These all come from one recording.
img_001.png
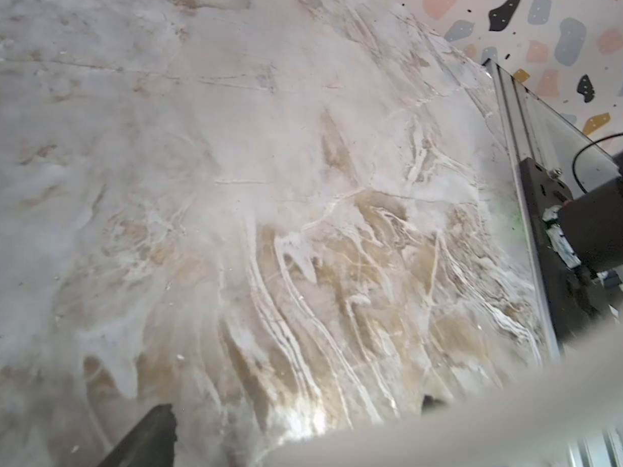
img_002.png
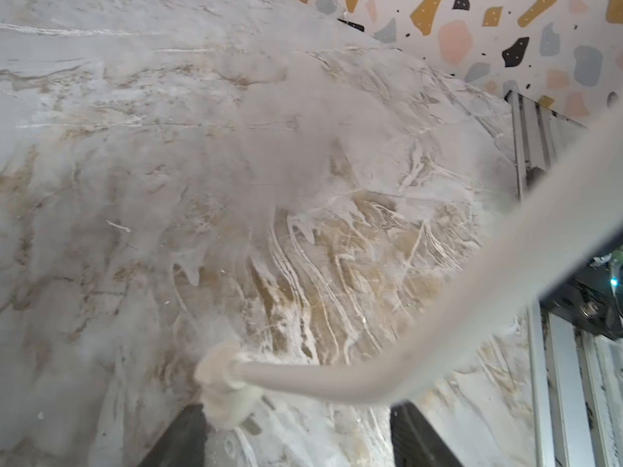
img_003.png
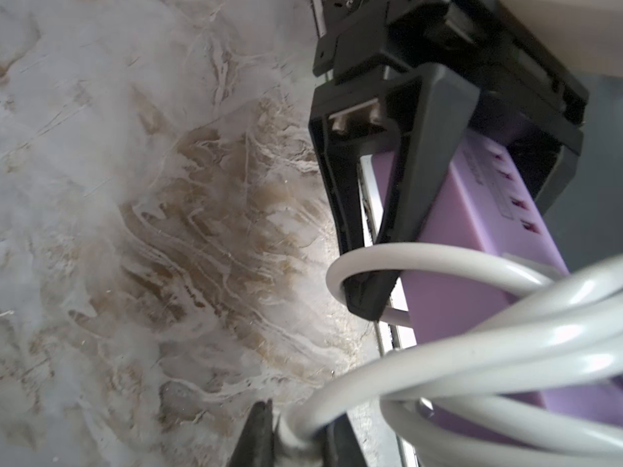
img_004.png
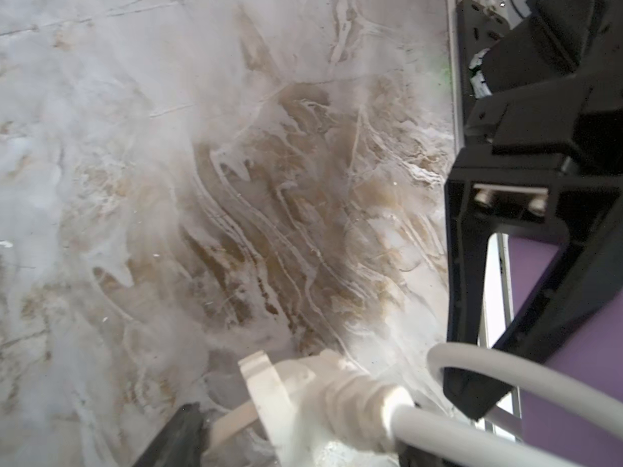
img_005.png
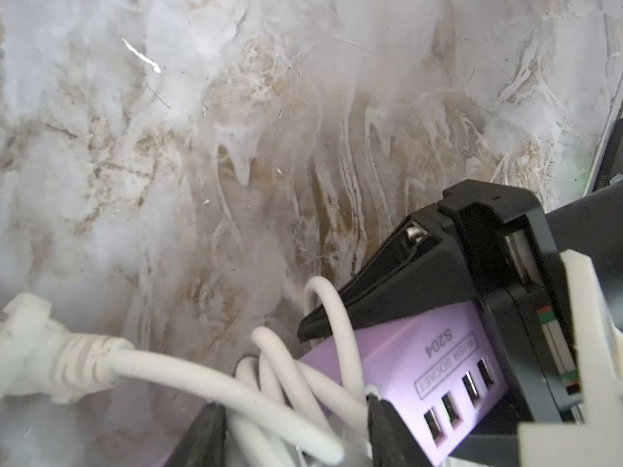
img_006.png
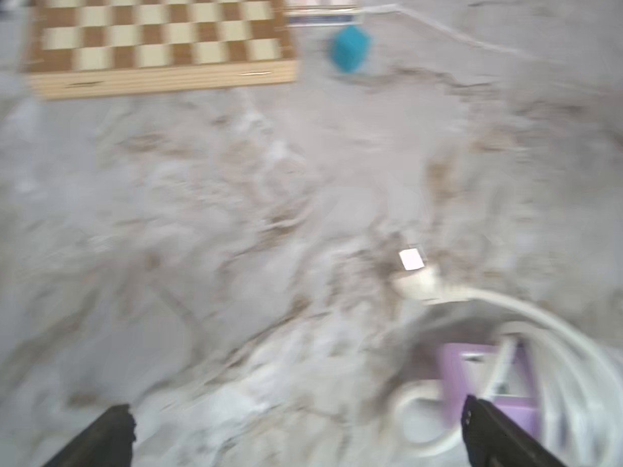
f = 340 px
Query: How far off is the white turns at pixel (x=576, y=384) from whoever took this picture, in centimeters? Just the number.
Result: 20.7
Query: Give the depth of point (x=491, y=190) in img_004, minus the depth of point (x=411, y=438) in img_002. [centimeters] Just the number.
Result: 4.5
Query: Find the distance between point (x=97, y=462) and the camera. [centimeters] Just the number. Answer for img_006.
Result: 7.7
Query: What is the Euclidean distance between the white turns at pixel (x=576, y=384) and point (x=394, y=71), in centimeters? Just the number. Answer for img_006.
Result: 31.1
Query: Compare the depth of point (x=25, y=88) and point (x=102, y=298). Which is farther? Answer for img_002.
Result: point (x=25, y=88)
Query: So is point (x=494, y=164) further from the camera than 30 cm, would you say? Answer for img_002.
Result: Yes
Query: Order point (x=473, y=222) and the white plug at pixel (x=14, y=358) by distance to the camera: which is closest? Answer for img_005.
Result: white plug at pixel (x=14, y=358)
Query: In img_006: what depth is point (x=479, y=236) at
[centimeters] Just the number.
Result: 31.7
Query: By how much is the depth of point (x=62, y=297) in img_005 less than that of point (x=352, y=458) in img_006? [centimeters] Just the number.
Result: 11.2
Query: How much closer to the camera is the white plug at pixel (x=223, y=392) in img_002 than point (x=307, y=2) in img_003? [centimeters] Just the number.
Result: 23.9
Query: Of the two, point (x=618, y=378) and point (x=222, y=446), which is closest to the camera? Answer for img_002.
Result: point (x=222, y=446)
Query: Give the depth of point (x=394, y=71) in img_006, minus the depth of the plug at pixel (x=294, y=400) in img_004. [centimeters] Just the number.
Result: 28.2
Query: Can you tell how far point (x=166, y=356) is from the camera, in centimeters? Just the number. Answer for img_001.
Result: 13.0
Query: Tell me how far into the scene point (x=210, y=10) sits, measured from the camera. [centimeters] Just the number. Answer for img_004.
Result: 24.9
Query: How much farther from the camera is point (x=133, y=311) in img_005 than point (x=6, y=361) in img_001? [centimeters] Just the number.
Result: 3.2
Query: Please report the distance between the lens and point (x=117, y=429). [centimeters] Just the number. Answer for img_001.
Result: 11.3
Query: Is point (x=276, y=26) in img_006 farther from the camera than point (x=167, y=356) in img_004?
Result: Yes
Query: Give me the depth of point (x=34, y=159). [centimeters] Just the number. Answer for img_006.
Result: 28.4
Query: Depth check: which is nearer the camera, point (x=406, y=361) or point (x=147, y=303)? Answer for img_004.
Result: point (x=147, y=303)
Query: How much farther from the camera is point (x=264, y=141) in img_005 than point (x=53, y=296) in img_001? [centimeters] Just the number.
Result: 5.0
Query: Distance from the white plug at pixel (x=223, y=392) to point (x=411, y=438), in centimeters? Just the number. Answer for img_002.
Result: 13.7
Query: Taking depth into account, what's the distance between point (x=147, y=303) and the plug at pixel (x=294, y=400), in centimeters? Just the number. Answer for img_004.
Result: 12.5
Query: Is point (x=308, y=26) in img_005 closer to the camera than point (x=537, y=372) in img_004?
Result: No
